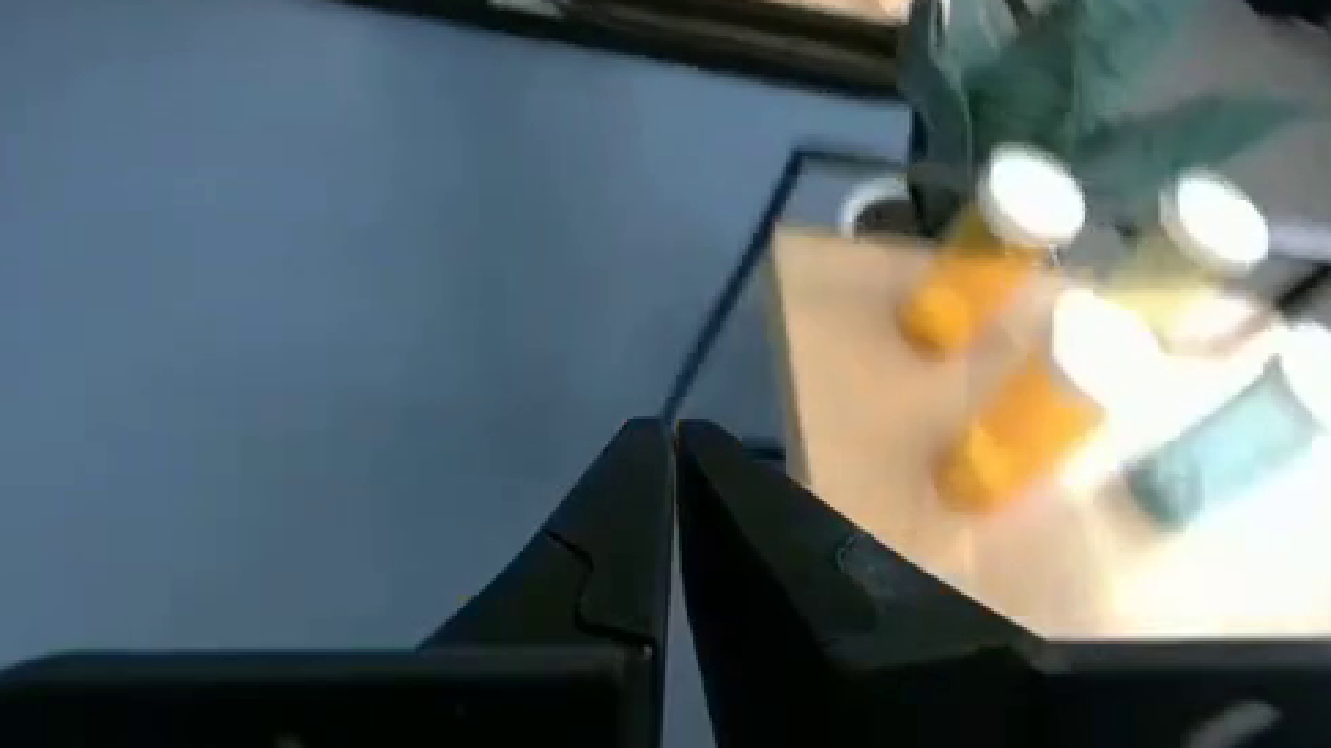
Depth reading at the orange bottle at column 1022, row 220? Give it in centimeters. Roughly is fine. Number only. 23
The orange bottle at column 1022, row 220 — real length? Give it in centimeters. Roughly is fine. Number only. 6
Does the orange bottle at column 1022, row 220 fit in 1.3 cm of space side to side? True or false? false
